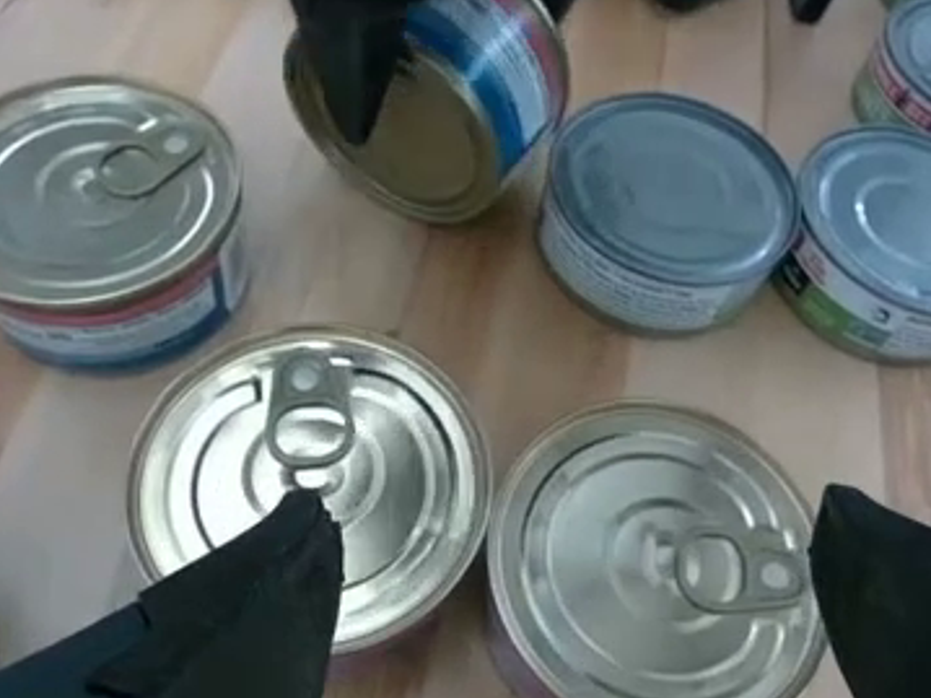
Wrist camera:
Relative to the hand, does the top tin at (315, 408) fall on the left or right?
left
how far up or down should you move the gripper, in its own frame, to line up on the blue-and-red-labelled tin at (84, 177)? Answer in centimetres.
3.0 up
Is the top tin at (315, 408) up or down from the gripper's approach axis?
down
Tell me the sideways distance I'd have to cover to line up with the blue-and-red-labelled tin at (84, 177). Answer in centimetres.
13.5 left
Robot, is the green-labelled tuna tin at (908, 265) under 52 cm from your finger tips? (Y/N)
Y
